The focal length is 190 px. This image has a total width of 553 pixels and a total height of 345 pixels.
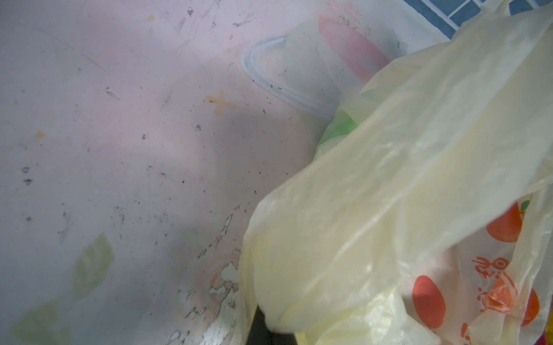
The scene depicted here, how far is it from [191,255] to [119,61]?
0.140 metres

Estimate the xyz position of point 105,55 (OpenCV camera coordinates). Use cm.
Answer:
(-11.7, -8.6, 13.7)

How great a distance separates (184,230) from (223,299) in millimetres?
52

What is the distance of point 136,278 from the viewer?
0.118 meters

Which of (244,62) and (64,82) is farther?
(244,62)

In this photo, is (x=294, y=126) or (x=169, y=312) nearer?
(x=169, y=312)

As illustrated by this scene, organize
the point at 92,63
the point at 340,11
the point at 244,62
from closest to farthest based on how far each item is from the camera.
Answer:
the point at 92,63 < the point at 244,62 < the point at 340,11

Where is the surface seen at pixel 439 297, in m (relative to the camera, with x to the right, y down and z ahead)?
(0.173, 0.109, 0.199)

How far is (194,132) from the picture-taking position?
0.150 m

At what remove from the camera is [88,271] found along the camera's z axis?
11.0 cm

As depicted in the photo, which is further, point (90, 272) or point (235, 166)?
point (235, 166)

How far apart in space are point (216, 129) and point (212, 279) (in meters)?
0.106

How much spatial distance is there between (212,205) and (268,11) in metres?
0.206

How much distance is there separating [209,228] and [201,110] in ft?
0.287

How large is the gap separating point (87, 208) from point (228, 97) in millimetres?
123

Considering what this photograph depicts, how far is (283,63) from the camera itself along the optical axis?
0.203 m

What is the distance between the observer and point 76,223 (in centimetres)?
11.2

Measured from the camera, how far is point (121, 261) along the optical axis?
11.7cm

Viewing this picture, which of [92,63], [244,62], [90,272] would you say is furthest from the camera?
[244,62]

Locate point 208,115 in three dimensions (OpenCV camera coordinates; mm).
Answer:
(-51, -52, 158)

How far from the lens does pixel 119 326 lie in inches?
4.35

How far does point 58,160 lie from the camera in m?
0.115

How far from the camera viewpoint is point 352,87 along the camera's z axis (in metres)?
0.242
